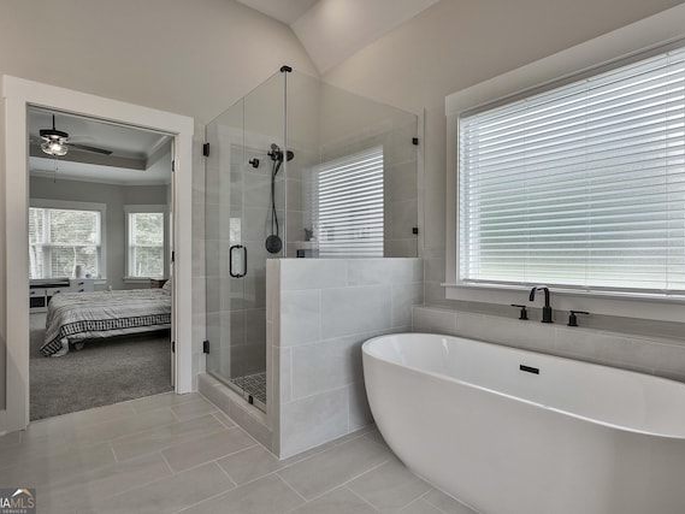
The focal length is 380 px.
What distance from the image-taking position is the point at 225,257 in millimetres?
2918

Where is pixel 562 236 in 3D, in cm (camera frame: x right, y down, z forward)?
(122, -11, 212)

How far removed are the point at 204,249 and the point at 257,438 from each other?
1.54 m

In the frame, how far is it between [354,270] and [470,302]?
0.82 metres

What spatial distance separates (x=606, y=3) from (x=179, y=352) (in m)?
3.47

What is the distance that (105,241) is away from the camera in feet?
25.4

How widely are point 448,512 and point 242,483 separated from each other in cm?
95

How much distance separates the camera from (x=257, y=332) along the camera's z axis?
251 cm

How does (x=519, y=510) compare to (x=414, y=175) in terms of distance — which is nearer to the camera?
(x=519, y=510)

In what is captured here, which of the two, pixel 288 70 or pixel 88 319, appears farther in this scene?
pixel 88 319

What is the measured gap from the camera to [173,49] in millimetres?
2957

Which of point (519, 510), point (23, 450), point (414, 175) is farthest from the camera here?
point (414, 175)

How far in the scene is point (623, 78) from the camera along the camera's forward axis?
1887 mm

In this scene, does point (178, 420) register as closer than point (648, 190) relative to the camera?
No

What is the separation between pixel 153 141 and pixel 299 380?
502cm

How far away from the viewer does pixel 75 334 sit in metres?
4.26

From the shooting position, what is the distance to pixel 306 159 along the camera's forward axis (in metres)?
2.60

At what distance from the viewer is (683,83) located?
1707 mm

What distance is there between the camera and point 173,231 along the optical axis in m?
3.05

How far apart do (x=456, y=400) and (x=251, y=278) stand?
1.61 meters

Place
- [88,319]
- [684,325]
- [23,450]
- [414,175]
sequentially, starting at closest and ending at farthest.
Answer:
[684,325]
[23,450]
[414,175]
[88,319]

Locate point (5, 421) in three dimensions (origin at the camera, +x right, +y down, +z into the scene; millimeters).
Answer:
(-2042, 999, 2337)

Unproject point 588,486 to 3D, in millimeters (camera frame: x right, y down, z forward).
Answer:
(775, 726, 1210)
